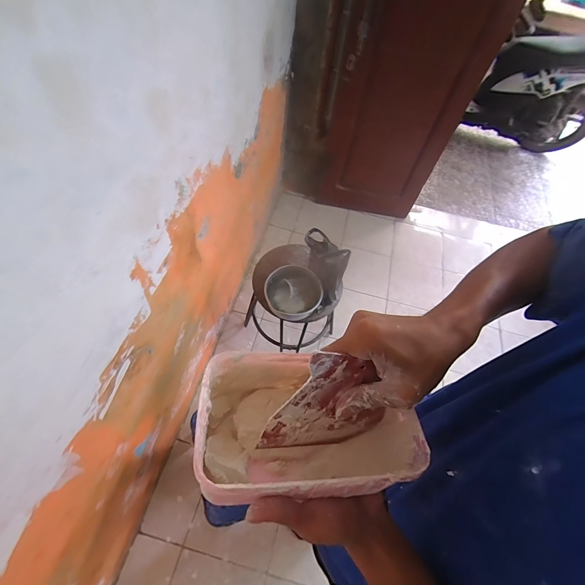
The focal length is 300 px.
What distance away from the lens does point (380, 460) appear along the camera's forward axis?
28.3cm

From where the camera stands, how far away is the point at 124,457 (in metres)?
0.780

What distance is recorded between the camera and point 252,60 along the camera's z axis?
0.944 metres

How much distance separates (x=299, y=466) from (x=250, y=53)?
1108 millimetres

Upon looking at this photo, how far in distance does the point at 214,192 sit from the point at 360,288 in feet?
3.386

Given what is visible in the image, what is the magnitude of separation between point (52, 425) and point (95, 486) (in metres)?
0.319

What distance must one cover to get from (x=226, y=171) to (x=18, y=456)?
2.690 ft

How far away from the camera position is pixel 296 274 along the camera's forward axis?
3.442 ft

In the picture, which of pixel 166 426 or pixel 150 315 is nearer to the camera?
pixel 150 315

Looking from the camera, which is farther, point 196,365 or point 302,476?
point 196,365

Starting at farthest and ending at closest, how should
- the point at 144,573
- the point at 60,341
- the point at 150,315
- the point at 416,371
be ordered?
the point at 144,573 → the point at 150,315 → the point at 60,341 → the point at 416,371

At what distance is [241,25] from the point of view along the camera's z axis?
0.845 meters

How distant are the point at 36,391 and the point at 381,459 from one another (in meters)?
0.478

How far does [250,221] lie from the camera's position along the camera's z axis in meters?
1.438

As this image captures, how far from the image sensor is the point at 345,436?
296 mm

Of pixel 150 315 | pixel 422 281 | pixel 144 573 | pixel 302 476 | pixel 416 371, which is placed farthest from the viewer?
pixel 422 281

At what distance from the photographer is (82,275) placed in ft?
1.557

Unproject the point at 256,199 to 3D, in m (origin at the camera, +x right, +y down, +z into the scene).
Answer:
(-0.169, -0.439, 1.426)

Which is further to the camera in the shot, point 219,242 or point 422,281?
point 422,281

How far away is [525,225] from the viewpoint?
2213 mm

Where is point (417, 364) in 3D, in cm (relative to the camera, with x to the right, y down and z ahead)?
(9.5, 5.5, 22.8)

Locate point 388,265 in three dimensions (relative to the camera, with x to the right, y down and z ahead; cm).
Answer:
(58.4, -16.7, 183.8)

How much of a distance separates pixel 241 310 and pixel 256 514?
131.9 centimetres
